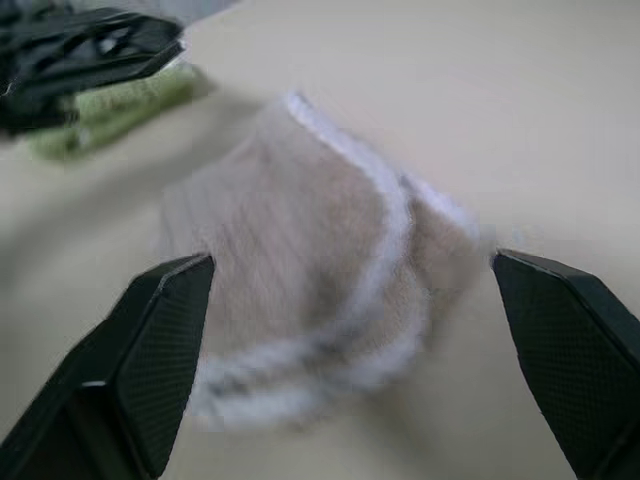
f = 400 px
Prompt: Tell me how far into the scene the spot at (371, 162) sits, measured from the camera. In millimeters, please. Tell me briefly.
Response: The camera sees the spot at (371, 162) at a depth of 201 mm.

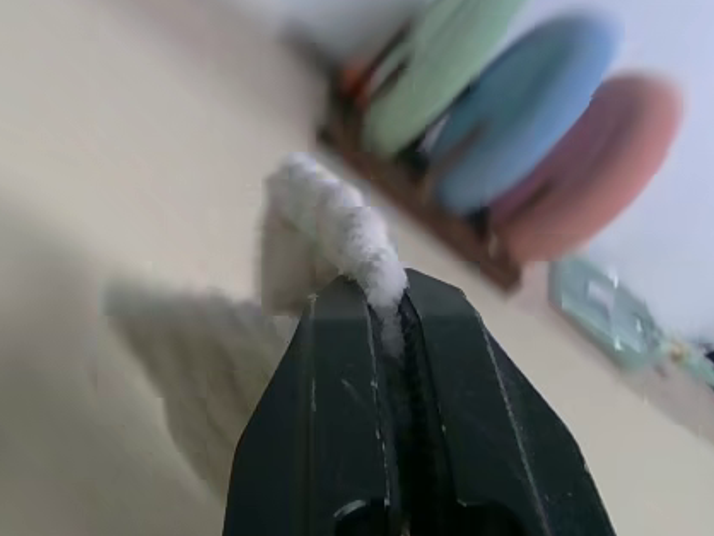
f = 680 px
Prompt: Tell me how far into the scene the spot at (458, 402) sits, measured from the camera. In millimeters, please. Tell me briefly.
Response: The camera sees the spot at (458, 402) at a depth of 66 mm.

